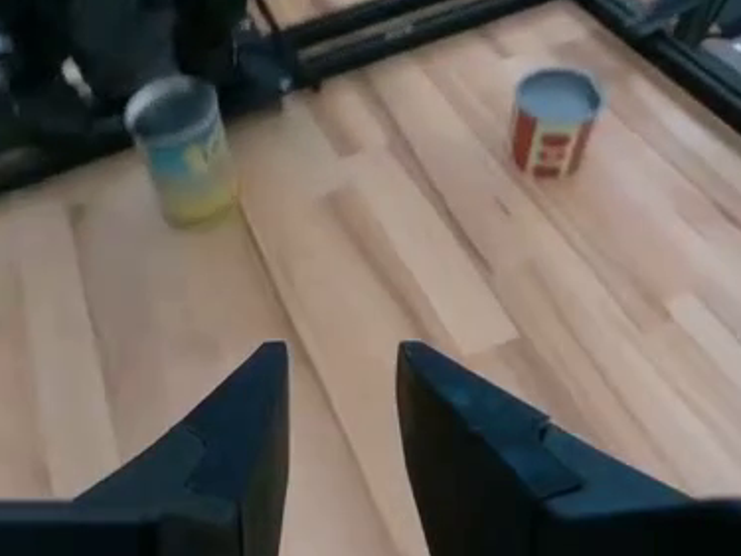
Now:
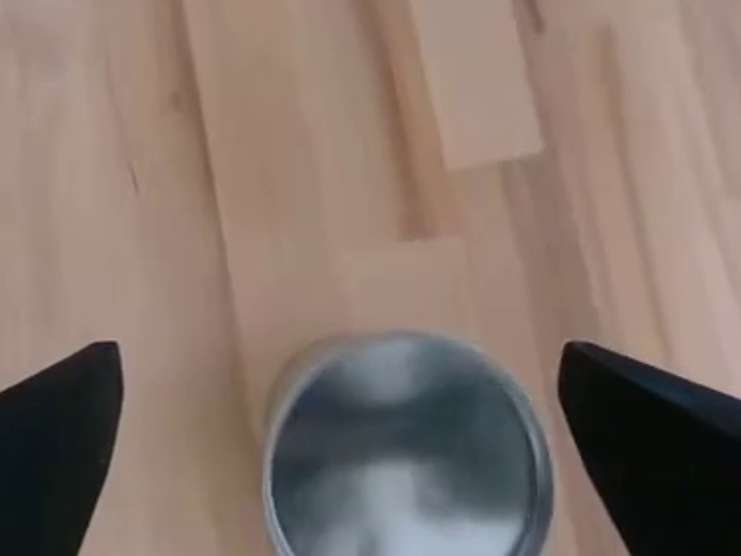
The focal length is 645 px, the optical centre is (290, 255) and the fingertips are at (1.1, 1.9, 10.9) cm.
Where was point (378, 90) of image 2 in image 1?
[409, 324]
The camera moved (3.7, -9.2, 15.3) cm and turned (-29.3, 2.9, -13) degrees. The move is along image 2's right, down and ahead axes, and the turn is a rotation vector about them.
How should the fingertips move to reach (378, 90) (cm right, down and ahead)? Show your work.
Same point in image 1: (409, 324)
Lens distortion: small
Corrected for the turn = (409, 324) rotated by (29.3, -2.9, 13) degrees = (402, 7)
Disparity in y = 7 - 90 = -83 px
Pixels from centre = 7 - 255 = -248 px
Depth = (focal length · move down - pixels from centre · move ahead) / disparity = (645 · (-9.2) - (-248) · 15.3) / (-83) = (-5934 - (-3794.4)) / (-83) = -2139.6 / (-83) = 25.8 cm
Right of the camera = (x - centre x) · depth / focal length = (378 - 290) · 25.8 / 645 = 3.5 cm
Down from the camera = (y - centre y) · depth / focal length = (90 - 255) · 25.8 / 645 = -6.6 cm
Offset = (right, down, depth) - fingertips = (3.5, -6.6, 25.8) - (1.1, 1.9, 10.9) = (2.4, -8.5, 14.9) cm
If I closed now, would that point be between the fingertips? no
